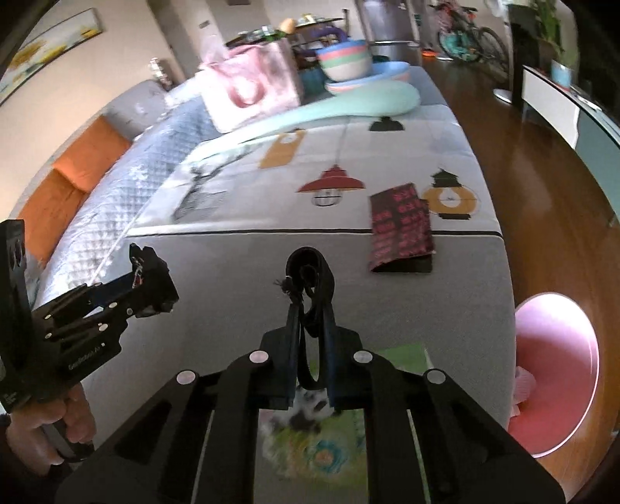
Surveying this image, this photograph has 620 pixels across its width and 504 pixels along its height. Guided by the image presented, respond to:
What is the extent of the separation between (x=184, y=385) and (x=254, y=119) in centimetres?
54.4

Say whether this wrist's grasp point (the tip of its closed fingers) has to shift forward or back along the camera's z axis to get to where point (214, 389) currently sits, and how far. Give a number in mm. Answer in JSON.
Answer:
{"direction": "back", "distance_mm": 63}

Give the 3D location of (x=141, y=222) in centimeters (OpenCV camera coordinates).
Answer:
(-33.2, -6.3, 38.2)

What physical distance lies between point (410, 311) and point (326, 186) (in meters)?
0.17

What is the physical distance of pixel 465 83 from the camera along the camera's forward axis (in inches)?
54.39

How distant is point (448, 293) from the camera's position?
15.8cm

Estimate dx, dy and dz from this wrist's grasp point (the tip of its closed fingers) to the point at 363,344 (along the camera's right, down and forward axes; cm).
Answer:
(3.7, 2.7, 2.7)

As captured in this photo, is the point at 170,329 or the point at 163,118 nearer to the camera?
the point at 170,329

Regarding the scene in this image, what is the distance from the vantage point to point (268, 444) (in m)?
0.12

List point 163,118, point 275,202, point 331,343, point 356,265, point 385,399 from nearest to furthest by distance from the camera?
1. point 385,399
2. point 331,343
3. point 356,265
4. point 275,202
5. point 163,118

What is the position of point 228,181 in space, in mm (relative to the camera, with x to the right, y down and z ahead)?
(-127, -114, 346)

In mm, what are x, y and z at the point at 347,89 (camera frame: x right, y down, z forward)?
(71, -315, 374)

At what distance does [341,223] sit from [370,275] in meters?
0.07

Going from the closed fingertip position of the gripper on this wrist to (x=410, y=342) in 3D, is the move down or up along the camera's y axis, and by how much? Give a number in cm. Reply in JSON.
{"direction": "down", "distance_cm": 2.4}

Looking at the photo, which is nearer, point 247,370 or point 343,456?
point 247,370

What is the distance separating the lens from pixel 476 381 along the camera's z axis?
0.375ft

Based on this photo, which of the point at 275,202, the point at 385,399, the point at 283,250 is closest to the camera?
the point at 385,399

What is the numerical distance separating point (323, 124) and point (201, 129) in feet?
3.61

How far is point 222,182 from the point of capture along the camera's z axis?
352 millimetres

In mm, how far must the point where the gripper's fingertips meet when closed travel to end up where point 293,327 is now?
32

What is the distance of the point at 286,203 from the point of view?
270mm

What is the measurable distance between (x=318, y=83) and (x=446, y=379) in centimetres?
63.3

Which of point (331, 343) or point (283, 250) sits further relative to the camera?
point (283, 250)

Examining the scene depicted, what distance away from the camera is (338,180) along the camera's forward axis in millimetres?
269

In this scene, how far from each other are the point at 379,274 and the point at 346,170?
0.15m

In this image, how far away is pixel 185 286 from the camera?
0.791 ft

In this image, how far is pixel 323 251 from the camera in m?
0.21
